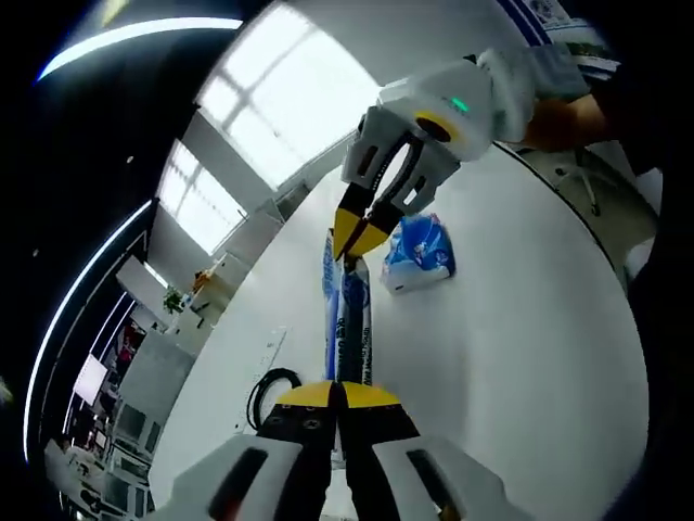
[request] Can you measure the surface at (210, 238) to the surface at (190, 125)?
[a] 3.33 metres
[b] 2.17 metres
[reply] [b] 2.17 metres
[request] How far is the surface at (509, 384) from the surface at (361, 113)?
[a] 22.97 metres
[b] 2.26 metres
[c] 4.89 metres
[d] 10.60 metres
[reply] [b] 2.26 metres
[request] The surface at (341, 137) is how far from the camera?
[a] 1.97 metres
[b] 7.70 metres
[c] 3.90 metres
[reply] [a] 1.97 metres
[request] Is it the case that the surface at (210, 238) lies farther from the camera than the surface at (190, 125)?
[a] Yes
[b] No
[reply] [a] Yes
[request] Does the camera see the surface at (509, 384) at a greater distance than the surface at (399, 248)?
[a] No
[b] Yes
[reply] [a] No
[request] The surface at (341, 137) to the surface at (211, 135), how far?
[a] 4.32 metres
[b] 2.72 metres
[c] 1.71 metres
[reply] [c] 1.71 metres
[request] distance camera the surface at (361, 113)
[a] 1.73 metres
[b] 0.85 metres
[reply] [a] 1.73 metres
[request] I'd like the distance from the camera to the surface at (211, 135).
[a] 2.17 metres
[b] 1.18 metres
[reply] [a] 2.17 metres
